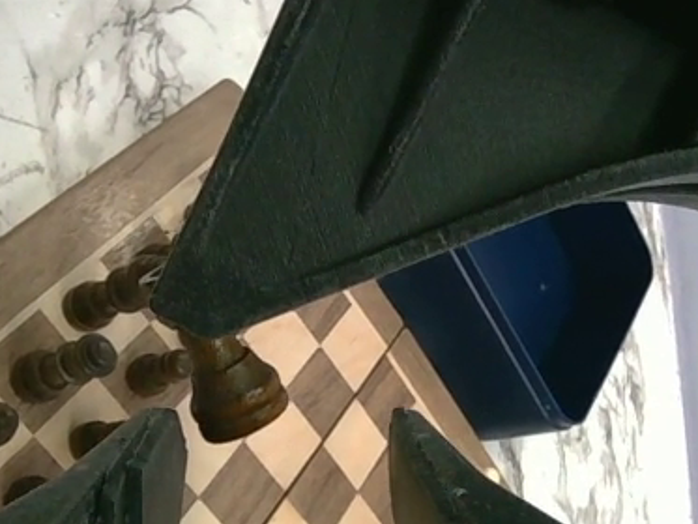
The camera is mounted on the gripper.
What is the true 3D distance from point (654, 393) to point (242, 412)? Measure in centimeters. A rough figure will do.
57 centimetres

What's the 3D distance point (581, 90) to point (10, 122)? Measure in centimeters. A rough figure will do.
25 centimetres

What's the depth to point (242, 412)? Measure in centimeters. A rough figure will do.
14 centimetres

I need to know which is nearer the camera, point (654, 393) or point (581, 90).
Point (581, 90)

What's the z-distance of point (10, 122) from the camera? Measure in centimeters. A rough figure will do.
31 centimetres

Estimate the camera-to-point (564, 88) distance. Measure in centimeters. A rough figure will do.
13 centimetres

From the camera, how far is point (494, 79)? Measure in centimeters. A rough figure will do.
12 centimetres

